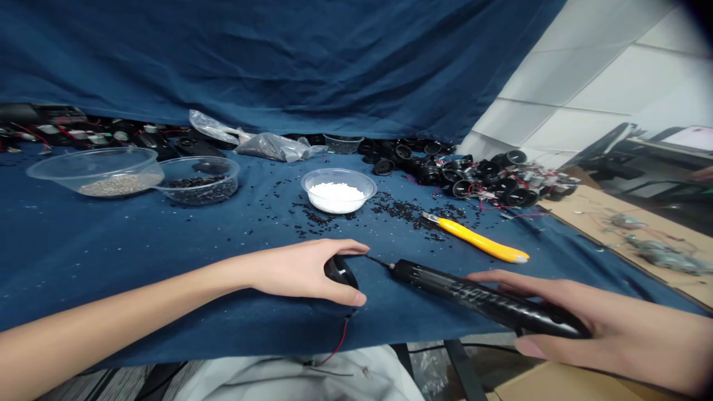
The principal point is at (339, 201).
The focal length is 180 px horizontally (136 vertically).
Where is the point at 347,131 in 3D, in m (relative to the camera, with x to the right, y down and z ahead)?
(0.025, -0.306, 0.588)

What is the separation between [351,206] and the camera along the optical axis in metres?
0.324

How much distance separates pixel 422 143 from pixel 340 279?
0.718 metres

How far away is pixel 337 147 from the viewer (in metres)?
0.610

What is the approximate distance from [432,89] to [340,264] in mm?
657

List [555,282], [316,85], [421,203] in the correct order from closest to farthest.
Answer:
[555,282] < [421,203] < [316,85]

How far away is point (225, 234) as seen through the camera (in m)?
0.273

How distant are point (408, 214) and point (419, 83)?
0.495m

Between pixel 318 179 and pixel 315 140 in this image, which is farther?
pixel 315 140

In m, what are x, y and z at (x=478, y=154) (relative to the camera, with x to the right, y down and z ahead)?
(0.496, -0.226, 0.640)

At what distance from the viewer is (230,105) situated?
510 mm

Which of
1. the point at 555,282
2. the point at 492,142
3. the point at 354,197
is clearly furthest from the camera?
the point at 492,142

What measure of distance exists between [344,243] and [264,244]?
13.1 centimetres

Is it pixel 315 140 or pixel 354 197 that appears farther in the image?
pixel 315 140

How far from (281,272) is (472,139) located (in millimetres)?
819

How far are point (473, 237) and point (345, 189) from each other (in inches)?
10.06

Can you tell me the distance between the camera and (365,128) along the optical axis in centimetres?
59.6

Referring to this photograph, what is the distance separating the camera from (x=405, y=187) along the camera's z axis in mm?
455

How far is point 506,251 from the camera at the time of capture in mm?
292

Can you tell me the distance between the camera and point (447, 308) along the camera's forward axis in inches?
8.51

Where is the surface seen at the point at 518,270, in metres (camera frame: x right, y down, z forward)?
(0.283, 0.146, 0.283)

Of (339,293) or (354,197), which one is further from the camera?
(354,197)

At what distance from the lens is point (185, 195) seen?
30.5cm
